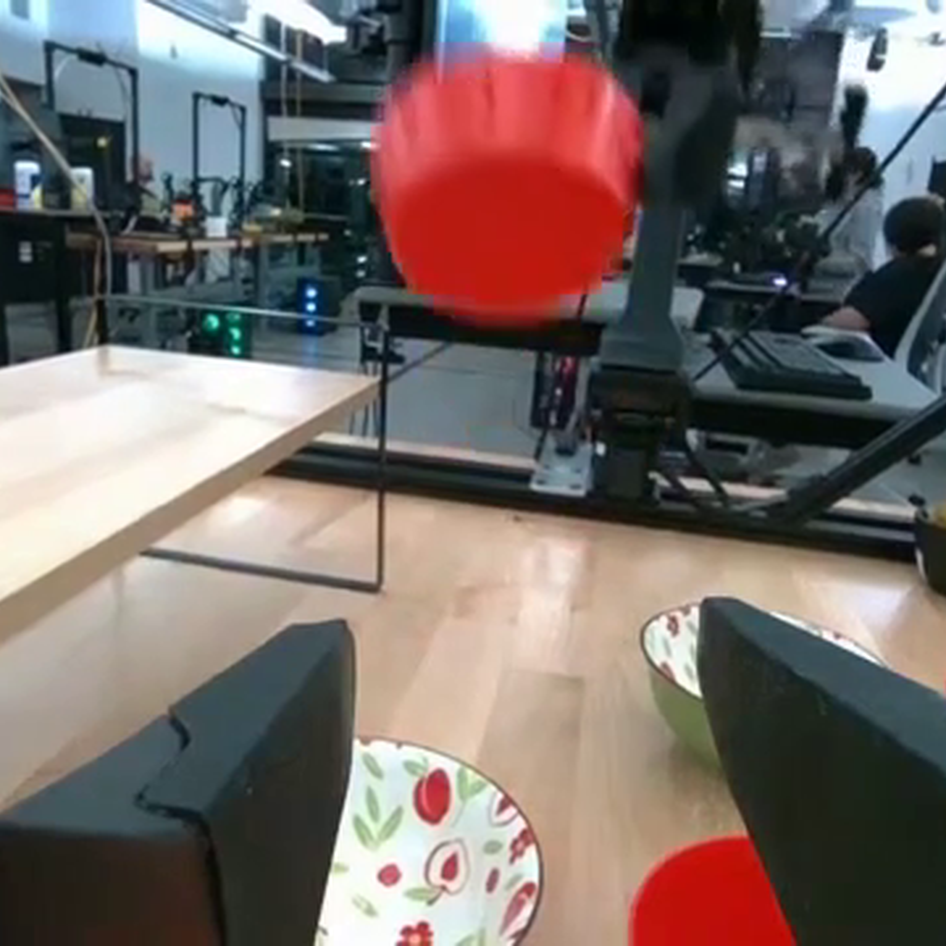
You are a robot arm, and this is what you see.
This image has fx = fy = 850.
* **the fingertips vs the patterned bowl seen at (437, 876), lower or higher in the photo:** Higher.
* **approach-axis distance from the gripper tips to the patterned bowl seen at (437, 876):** 144 mm.
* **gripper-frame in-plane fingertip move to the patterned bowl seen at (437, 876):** 12 mm left; 184 mm down.
